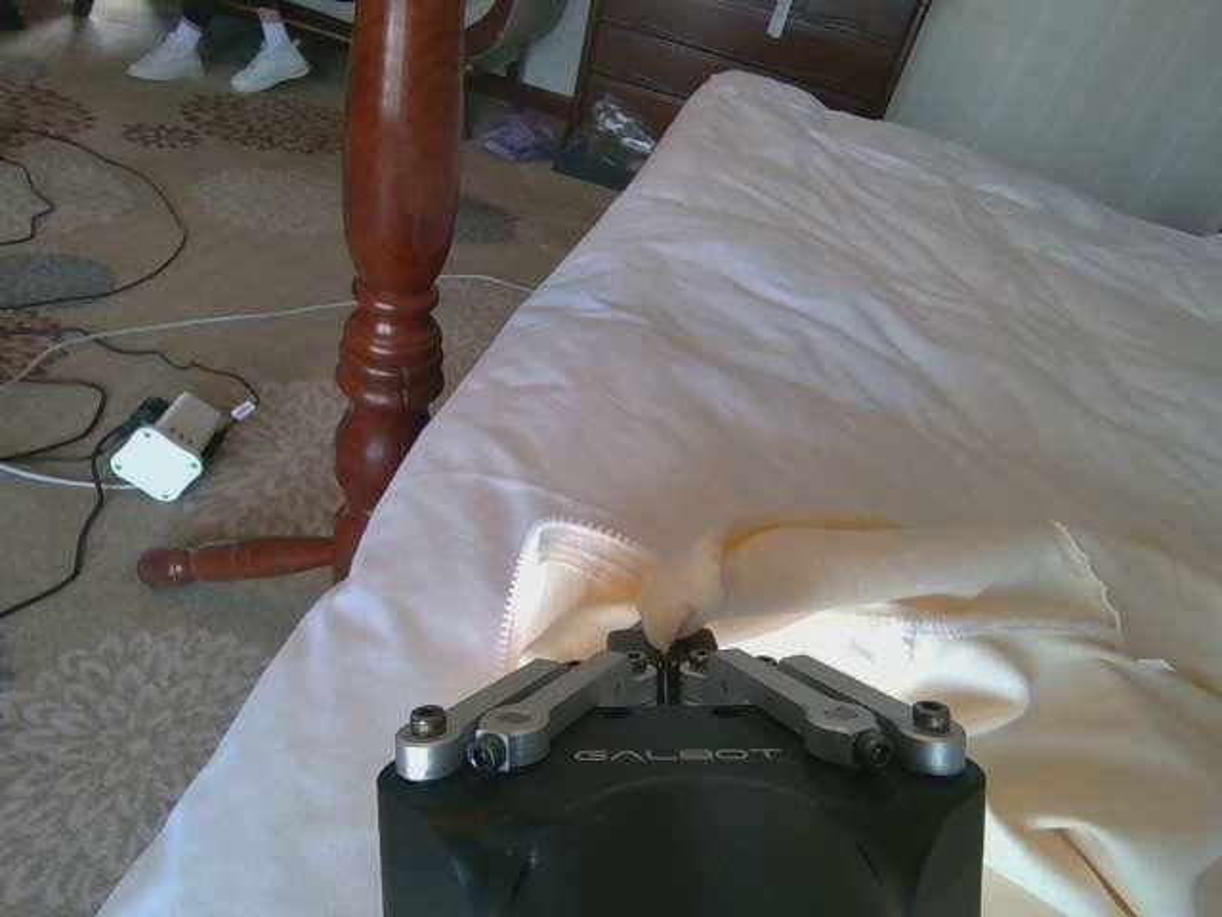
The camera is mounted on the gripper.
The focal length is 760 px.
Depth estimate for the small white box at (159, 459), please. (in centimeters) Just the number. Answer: 107.0
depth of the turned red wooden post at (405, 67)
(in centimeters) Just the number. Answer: 55.6
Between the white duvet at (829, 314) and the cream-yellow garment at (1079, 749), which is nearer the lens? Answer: cream-yellow garment
